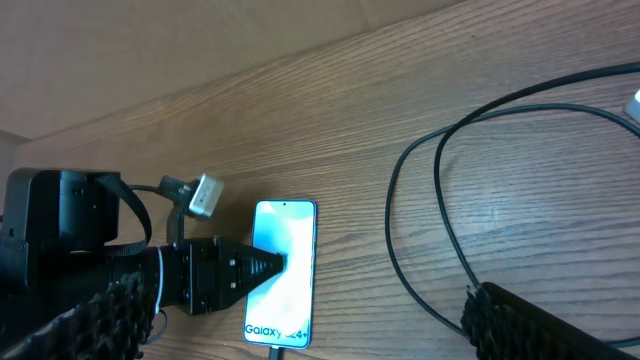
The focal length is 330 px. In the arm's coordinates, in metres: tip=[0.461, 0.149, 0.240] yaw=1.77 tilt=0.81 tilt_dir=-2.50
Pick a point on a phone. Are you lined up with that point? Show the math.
Phone: pixel (278, 311)
Where the gripper would land if lowered straight down: (424, 281)
Error right in the picture ~ -0.159 m
Error up in the picture ~ -0.033 m
Picture right, in the arm's axes = (cos(yaw), sin(yaw)) = (cos(1.77), sin(1.77)) = (-0.198, 0.980)
Picture up, in the arm's axes = (-sin(yaw), cos(yaw)) = (-0.980, -0.198)
Move = error right * picture right + error up * picture up = -0.159 * (-0.198, 0.980) + (-0.033) * (-0.980, -0.198) = (0.064, -0.149) m
New position = tip + move = (0.461, 0.149) + (0.064, -0.149) = (0.525, 0.000) m
Distance to move = sqrt(0.064**2 + (-0.149)**2) = 0.162 m
Lined up (within 0.02 m)? 0.162 >= 0.02, so no
